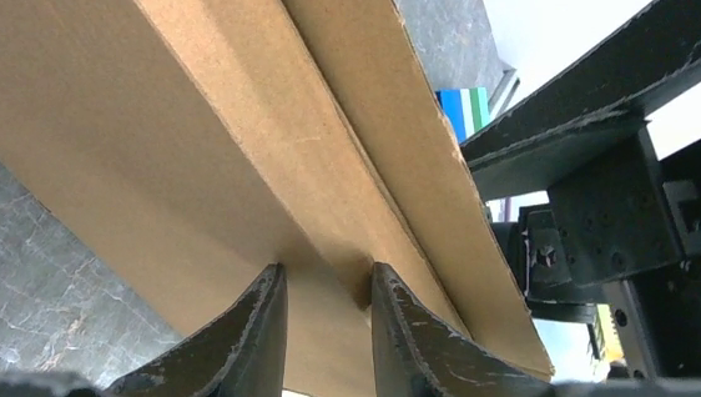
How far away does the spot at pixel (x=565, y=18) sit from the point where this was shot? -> ~0.609 meters
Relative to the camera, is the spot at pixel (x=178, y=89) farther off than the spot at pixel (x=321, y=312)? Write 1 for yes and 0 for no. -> 0
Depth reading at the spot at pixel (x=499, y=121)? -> ~0.156 meters
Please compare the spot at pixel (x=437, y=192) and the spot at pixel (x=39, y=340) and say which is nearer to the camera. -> the spot at pixel (x=437, y=192)
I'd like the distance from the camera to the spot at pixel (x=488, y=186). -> ~0.176 meters
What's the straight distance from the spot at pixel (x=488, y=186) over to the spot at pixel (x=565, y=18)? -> ~0.514 meters
